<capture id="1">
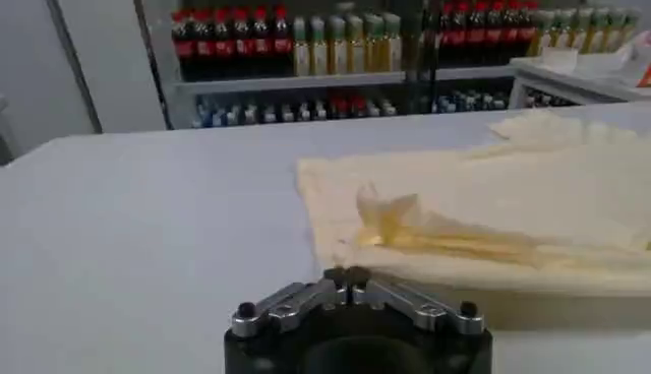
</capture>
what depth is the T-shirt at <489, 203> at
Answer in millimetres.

364mm.

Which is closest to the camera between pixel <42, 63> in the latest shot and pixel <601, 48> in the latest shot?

Pixel <601, 48> in the latest shot.

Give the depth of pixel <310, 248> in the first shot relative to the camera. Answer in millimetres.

306mm.

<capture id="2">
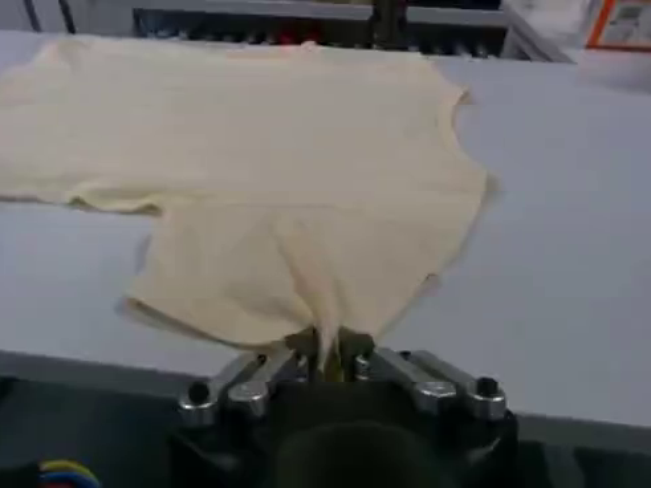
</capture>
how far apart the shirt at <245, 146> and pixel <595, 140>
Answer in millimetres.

344mm.

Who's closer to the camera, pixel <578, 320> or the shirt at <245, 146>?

Pixel <578, 320>.

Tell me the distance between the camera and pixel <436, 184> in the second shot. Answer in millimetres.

363mm.

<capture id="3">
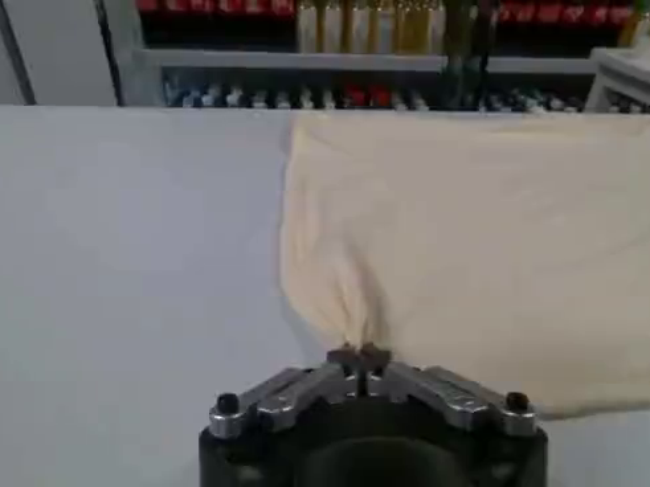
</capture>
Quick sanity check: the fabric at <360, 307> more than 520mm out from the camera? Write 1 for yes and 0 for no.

0

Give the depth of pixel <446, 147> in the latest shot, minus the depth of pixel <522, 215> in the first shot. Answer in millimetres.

153mm.

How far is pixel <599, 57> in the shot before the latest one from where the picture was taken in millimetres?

653mm.

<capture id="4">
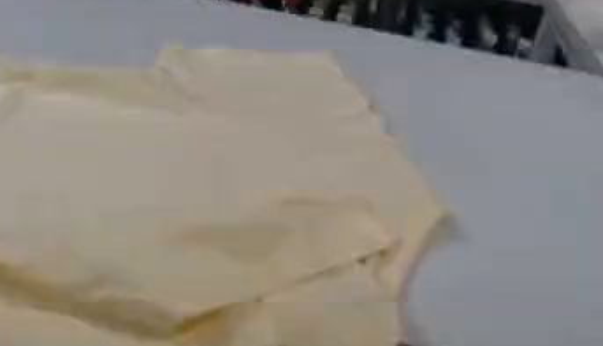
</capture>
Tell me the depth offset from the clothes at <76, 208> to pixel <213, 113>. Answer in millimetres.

119mm.

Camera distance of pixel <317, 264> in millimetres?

320mm.

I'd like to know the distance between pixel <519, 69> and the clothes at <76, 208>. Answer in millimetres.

489mm.

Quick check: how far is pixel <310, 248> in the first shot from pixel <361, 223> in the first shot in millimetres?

54mm.

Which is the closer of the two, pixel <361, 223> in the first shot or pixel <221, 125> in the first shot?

Pixel <361, 223> in the first shot.

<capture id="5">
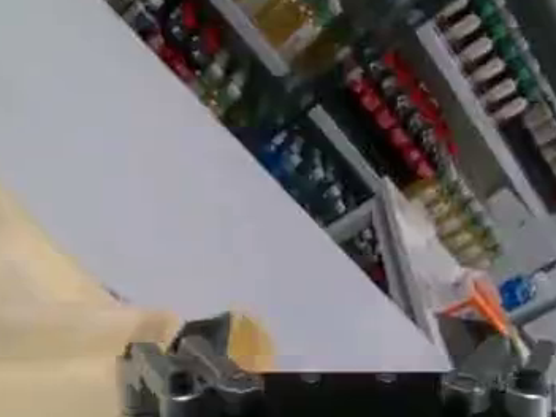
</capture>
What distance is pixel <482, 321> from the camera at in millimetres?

990mm.

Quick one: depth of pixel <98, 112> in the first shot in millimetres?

1841mm.

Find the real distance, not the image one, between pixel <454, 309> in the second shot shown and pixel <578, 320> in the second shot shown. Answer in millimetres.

73mm.

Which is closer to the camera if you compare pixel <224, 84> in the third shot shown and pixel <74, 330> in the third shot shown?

Pixel <74, 330> in the third shot shown.

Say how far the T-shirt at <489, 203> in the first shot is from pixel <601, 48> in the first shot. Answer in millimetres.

1529mm.

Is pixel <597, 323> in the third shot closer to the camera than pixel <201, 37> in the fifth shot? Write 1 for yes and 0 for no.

1

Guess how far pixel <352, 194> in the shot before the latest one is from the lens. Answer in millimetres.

387mm.

